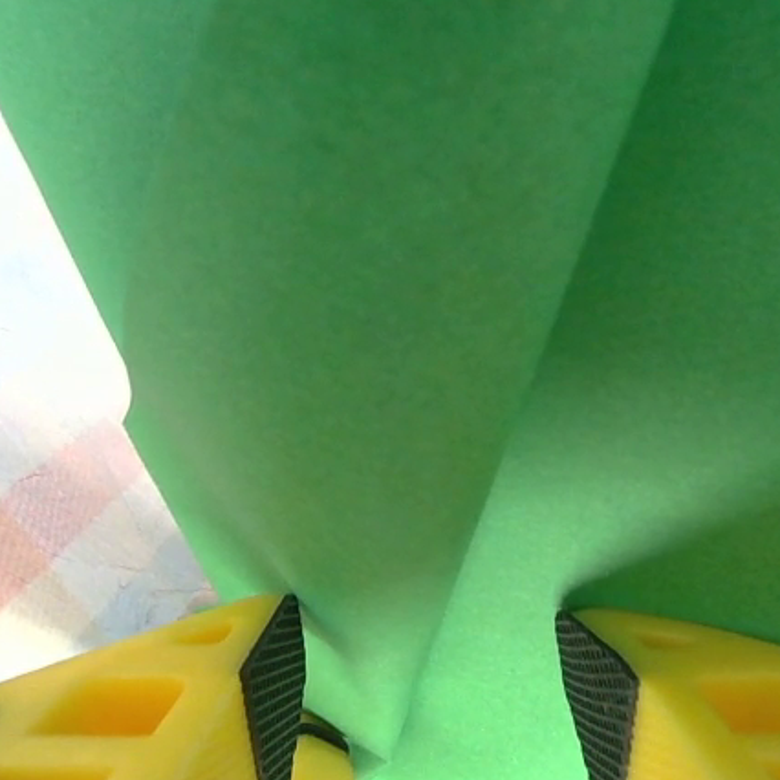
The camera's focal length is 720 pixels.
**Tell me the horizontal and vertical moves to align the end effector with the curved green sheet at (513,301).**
That's 0.6 cm right and 5.0 cm up.

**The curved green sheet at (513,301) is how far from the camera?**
About 6.1 cm from the camera.

